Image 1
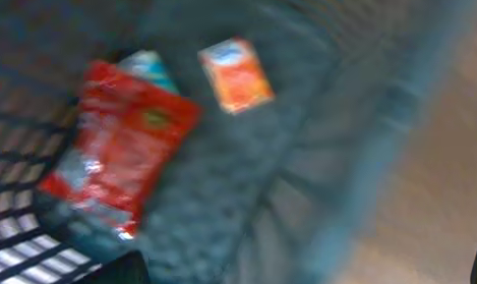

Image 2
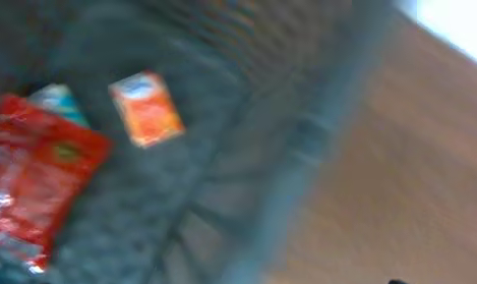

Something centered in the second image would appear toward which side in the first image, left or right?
Right.
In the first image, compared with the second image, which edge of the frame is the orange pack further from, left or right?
Left.
